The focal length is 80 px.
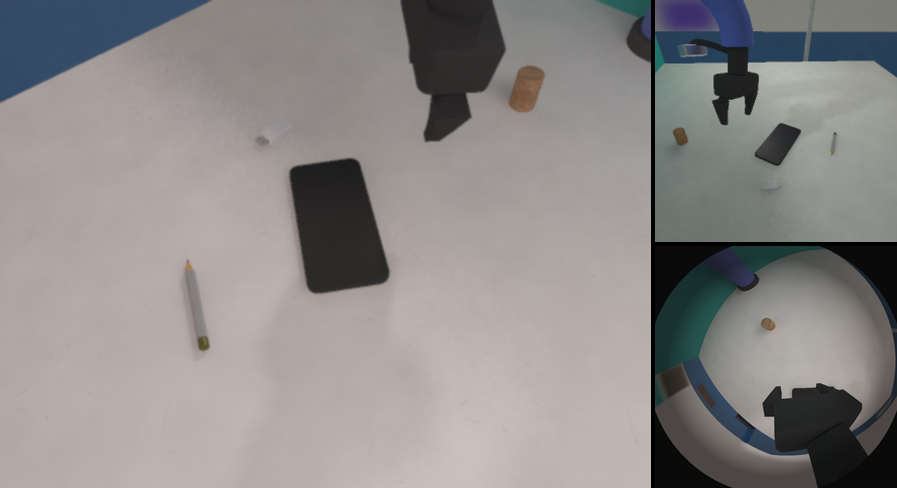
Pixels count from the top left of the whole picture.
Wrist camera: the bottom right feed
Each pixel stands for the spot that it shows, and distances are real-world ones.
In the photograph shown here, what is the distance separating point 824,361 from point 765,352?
187 millimetres

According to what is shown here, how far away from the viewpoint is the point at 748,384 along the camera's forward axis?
308 millimetres

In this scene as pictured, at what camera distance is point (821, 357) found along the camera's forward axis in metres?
0.215

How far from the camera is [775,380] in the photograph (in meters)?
0.273

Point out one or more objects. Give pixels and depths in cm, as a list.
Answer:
- cylinder (768,324): 18.0 cm

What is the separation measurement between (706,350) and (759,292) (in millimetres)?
392

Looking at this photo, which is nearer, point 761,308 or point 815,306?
point 815,306

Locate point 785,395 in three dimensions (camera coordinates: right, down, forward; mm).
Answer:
(35, 107, 284)

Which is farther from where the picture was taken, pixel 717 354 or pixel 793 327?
pixel 717 354

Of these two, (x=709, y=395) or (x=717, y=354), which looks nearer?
(x=717, y=354)

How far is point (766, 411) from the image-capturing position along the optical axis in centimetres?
10.0

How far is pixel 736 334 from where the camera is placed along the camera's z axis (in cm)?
25.2

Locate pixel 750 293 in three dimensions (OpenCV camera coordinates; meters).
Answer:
(-0.094, -0.270, 0.193)

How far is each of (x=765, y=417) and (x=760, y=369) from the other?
0.879ft

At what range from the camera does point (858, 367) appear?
185 millimetres

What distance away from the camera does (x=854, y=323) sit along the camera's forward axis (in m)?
0.147

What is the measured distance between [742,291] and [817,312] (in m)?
0.287

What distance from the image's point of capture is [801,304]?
179 mm
